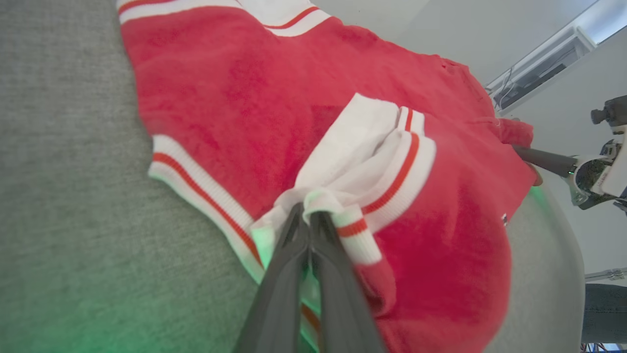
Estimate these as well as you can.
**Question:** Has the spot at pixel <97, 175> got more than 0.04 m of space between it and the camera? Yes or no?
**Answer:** Yes

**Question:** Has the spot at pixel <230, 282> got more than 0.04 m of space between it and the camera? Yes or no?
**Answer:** Yes

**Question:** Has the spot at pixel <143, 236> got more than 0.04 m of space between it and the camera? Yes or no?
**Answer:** Yes

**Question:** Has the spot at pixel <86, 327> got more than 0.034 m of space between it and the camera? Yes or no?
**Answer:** Yes

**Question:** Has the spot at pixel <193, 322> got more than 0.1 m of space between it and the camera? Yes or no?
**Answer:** No

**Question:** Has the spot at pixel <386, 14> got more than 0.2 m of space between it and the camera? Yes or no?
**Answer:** Yes

